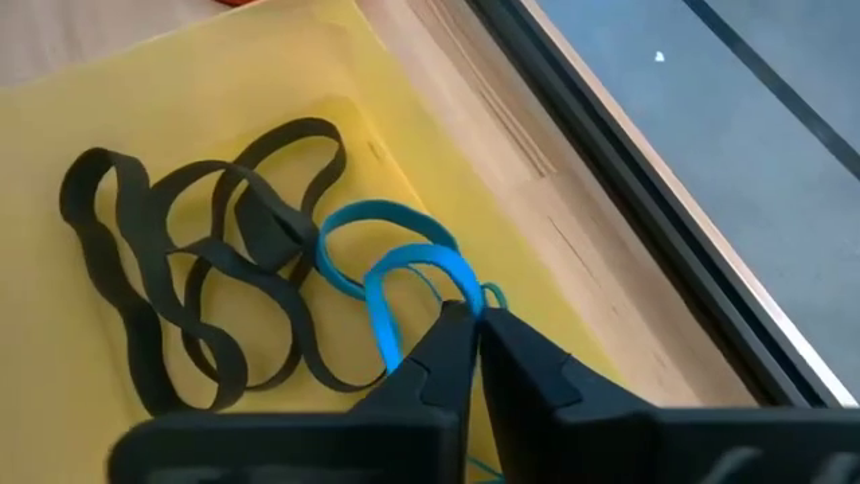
How long is a straight line from the fingertips to the shallow translucent yellow plastic bin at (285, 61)?
=> about 234 mm
